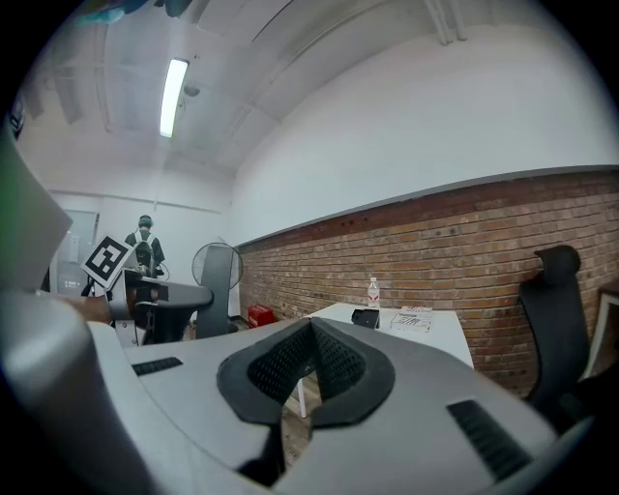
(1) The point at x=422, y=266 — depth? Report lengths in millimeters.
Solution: 747 millimeters
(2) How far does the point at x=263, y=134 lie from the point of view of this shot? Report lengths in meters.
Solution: 2.087 meters
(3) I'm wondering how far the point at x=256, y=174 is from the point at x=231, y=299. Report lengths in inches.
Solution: 92.6 inches
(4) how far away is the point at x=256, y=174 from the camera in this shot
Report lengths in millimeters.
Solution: 2105 millimeters
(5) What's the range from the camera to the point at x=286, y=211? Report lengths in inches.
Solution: 57.2 inches
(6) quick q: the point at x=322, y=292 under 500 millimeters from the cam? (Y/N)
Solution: N
